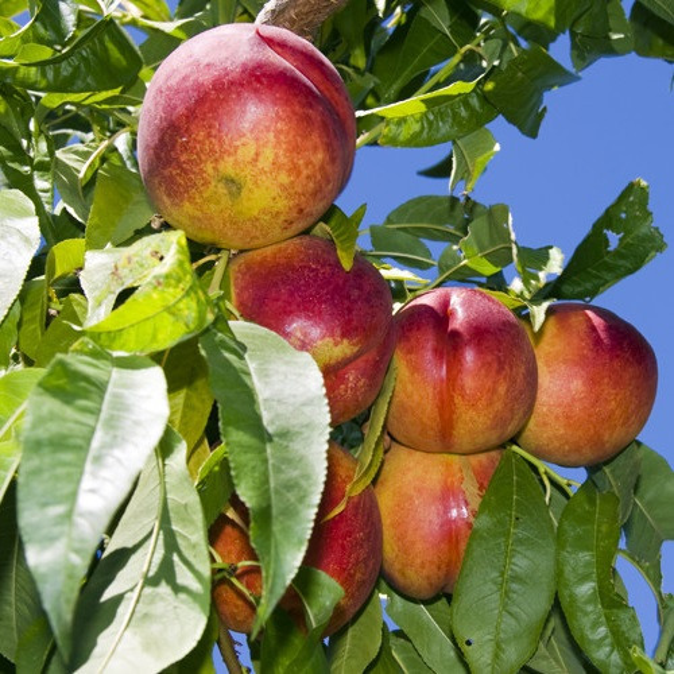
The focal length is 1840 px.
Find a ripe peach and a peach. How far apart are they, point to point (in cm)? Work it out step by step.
Ripe peach: pixel (246, 136), depth ≈ 71.2 cm
Peach: pixel (324, 552), depth ≈ 76.3 cm
Difference across the image ≈ 17.0 cm
Depth difference = 76.3 - 71.2 = 5.1 cm
Total distance = sqrt(difference across the image^2 + depth difference^2) = sqrt(17.0^2 + 5.1^2) = 17.7 cm
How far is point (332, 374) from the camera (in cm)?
73.6
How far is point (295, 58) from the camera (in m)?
0.743
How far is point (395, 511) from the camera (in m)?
0.821
